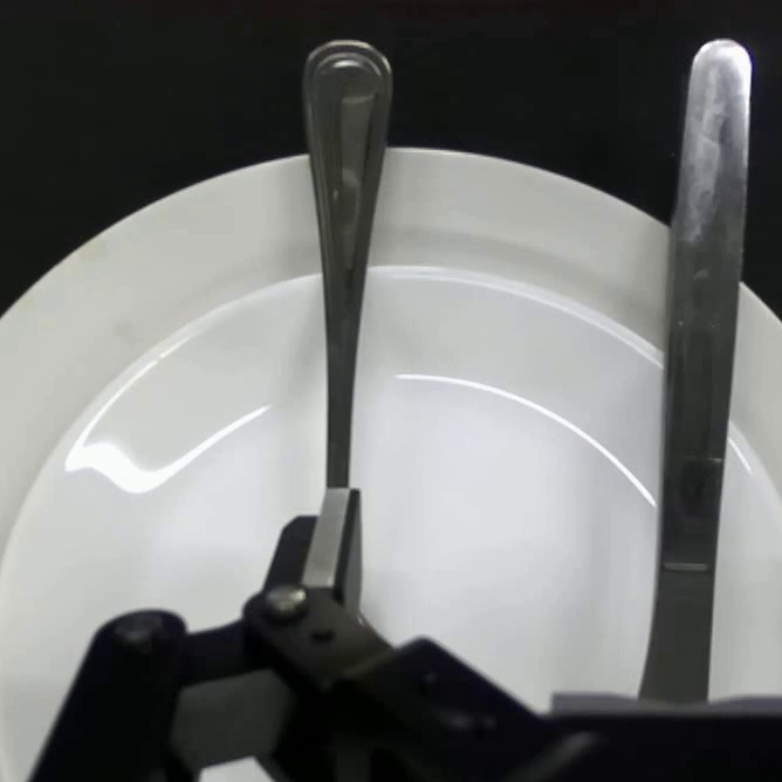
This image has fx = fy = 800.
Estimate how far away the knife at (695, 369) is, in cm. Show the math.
True span: about 1.5 cm
Endpoints: (665, 368), (733, 372)
Span in the image = sqrt((733 - 665)^2 + (372 - 368)^2) = 68 px
Distance = focal length * true span / span in the image = 800 * 1.5 / 68 = 17.6 cm
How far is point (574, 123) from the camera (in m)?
0.197
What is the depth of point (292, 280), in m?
0.187
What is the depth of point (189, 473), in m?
0.196
